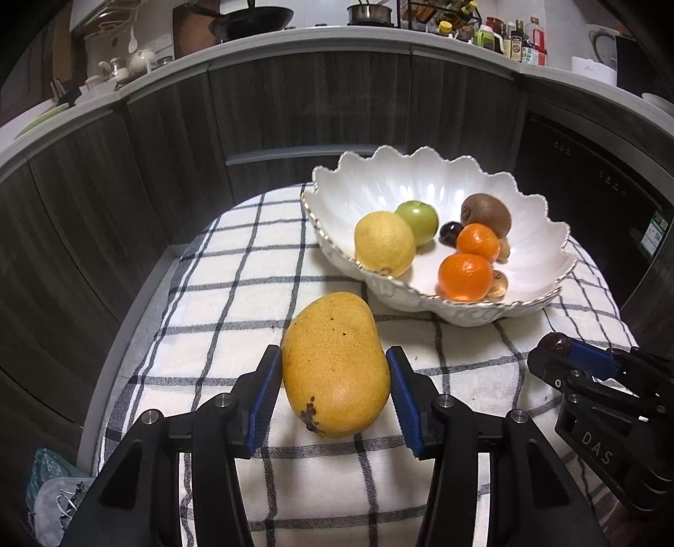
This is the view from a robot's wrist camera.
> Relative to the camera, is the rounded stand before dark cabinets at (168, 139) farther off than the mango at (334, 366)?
yes
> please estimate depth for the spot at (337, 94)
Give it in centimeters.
59.5 cm
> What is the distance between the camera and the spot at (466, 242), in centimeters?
22.1 cm
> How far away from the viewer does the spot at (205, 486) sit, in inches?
1.6 in
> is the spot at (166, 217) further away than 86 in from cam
no
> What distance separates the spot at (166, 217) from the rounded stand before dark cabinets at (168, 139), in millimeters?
344 mm
